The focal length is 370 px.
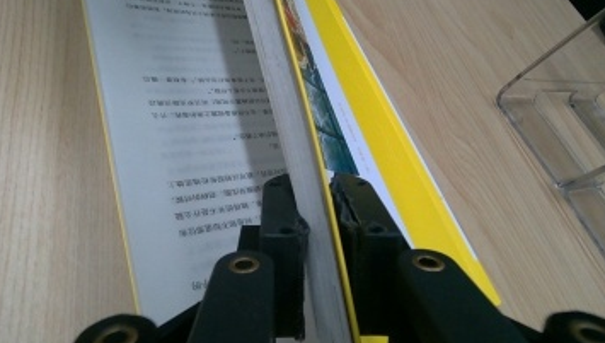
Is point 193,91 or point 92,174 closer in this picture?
point 92,174

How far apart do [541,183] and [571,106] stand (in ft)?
0.39

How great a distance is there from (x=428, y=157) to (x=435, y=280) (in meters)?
0.17

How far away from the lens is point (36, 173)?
0.13 meters

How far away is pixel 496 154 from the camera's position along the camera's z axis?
0.25 metres

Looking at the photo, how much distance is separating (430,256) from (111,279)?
0.10 m

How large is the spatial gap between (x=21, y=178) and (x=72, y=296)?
4.7 cm

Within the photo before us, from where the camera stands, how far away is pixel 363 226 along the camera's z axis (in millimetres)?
80

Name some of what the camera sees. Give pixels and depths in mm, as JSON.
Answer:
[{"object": "flat page", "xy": [169, 82], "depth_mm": 172}]

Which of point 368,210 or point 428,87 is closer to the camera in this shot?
point 368,210

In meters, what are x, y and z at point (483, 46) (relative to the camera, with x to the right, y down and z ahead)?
(0.153, -0.106, 0.324)

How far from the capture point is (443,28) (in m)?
0.31

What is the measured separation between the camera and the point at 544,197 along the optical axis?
0.25 metres

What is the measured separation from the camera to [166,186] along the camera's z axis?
0.478 feet

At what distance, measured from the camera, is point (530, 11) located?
0.41 metres

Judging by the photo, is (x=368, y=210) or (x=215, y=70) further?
(x=215, y=70)

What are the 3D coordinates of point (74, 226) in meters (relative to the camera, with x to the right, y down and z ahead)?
(-0.080, 0.019, 0.126)

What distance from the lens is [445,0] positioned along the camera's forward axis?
341 mm
